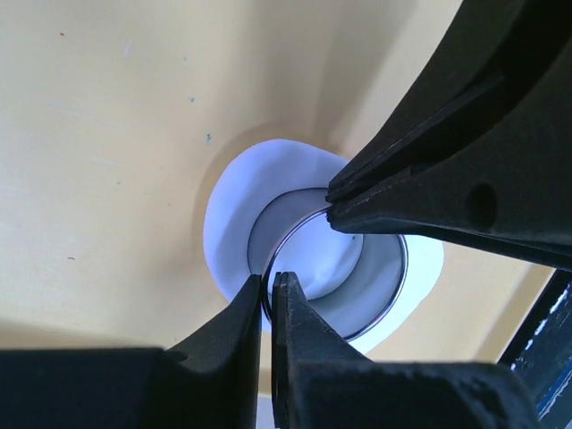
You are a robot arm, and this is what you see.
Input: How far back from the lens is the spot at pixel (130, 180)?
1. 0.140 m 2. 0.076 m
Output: 1
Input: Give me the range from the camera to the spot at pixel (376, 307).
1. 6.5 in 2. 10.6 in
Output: 1
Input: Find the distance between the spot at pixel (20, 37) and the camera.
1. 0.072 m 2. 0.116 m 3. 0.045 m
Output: 2
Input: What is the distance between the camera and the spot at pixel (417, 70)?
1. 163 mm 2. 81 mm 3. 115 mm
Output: 1
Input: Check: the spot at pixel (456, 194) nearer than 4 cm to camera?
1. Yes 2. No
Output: 2
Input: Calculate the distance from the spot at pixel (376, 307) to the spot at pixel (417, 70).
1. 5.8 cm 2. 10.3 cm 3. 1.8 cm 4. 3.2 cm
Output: 2
